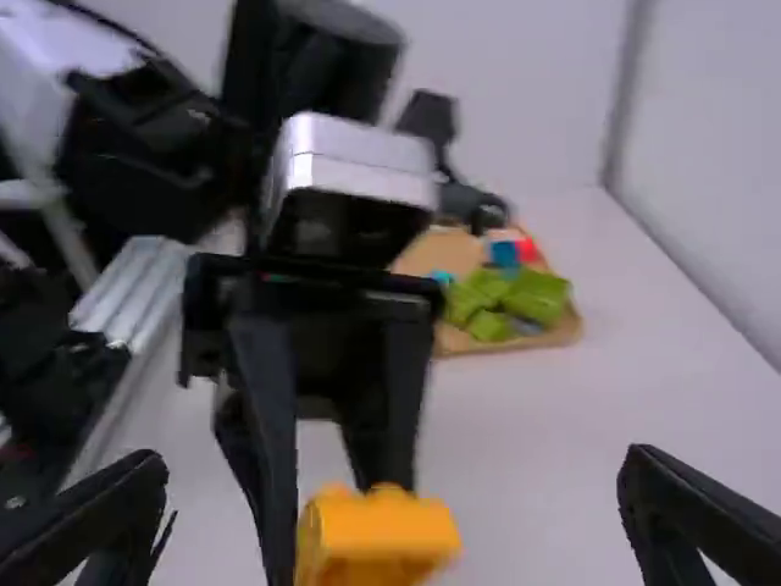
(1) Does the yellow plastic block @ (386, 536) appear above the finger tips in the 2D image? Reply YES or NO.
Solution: NO
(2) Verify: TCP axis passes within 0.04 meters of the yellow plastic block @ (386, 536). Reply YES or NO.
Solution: YES
